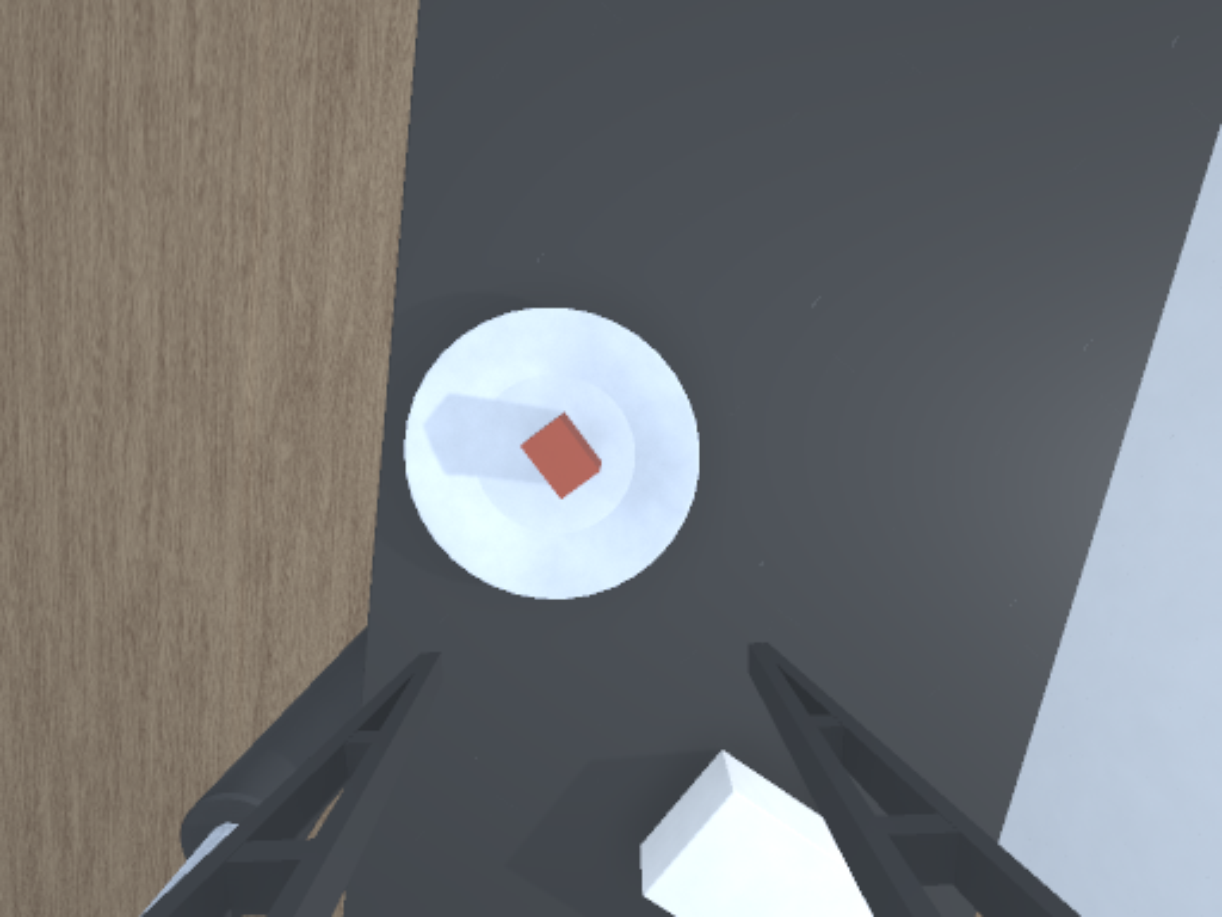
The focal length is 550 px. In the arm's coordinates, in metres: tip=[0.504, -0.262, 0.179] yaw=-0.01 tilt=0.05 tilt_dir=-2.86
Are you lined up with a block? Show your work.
Block: at (562, 454)
Going straight down, the gripper lands at: (609, 458)
Gap right in the picture: about -0.031 m
Gap up in the picture: about 0.010 m
Picture right, in the arm's axes = (cos(yaw), sin(yaw)) = (cos(-0.01), sin(-0.01)) = (1.000, -0.010)
Picture up, in the arm's axes = (-sin(yaw), cos(yaw)) = (0.010, 1.000)
Move = gap right * picture right + gap up * picture up = -0.031 * (1.000, -0.010) + 0.010 * (0.010, 1.000) = (-0.031, 0.010) m
Target = tip + move = (0.504, -0.262) + (-0.031, 0.010) = (0.473, -0.252) m
Length of the move = sqrt((-0.031)^2 + 0.010^2) = 0.033 m
Lined up (within 0.02 m)? 0.033 >= 0.02, so no
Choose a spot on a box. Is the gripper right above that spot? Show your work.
Box: at (745, 853)
Going straight down, the gripper lands at: (609, 458)
Gap right in the picture: about 0.097 m
Gap up in the picture: about -0.289 m
Picture right, in the arm's axes = (cos(yaw), sin(yaw)) = (cos(-0.01), sin(-0.01)) = (1.000, -0.010)
Picture up, in the arm's axes = (-sin(yaw), cos(yaw)) = (0.010, 1.000)
Move = gap right * picture right + gap up * picture up = 0.097 * (1.000, -0.010) + (-0.289) * (0.010, 1.000) = (0.094, -0.290) m
Target = tip + move = (0.504, -0.262) + (0.094, -0.290) = (0.598, -0.552) m
Length of the move = sqrt(0.094^2 + (-0.290)^2) = 0.305 m
Lined up (within 0.02 m)? 0.305 >= 0.02, so no
